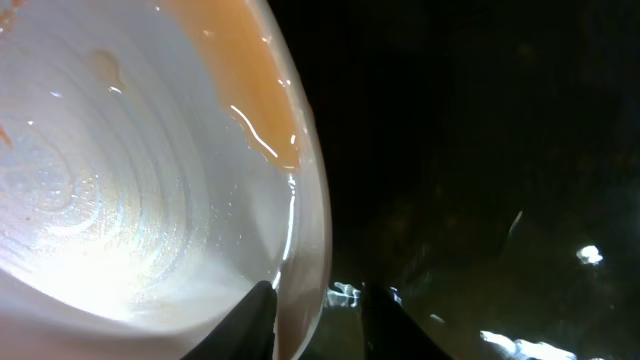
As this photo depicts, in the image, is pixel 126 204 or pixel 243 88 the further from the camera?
pixel 126 204

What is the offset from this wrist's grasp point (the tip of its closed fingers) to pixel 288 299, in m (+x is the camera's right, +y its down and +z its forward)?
(-0.008, 0.002, 0.003)

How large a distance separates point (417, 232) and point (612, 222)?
39mm

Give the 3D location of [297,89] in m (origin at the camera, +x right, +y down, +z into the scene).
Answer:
(-0.004, -0.020, 0.072)

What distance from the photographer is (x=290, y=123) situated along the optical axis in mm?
77

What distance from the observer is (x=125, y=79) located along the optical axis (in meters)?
0.084

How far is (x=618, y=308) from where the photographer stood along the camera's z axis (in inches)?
3.00

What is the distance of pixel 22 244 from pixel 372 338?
135 millimetres

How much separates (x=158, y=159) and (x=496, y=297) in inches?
3.99

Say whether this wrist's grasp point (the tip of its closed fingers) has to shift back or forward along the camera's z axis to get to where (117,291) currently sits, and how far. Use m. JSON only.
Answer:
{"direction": "forward", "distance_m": 0.026}

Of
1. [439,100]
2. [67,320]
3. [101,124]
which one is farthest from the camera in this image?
[67,320]

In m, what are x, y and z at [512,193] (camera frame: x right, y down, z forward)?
(0.043, 0.003, 0.071)

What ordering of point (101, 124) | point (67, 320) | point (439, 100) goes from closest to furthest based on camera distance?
1. point (439, 100)
2. point (101, 124)
3. point (67, 320)

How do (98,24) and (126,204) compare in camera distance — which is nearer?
(98,24)

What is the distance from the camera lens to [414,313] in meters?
0.101

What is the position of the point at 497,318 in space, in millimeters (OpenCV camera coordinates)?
(51, 39, 91)

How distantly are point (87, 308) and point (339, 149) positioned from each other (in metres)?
0.127

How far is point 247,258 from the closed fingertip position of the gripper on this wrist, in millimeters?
24

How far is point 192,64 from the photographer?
7.6 cm

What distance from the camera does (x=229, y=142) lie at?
8.4 cm

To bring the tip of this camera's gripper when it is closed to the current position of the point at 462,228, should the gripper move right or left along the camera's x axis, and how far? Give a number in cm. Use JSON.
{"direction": "right", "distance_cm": 3.6}

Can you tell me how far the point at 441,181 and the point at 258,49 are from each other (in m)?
0.051

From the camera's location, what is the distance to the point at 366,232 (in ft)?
0.285

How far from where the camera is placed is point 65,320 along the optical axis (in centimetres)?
13.5

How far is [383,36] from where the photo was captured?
0.064 m

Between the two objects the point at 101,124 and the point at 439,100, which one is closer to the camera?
the point at 439,100

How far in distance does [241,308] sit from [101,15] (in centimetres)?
7.6
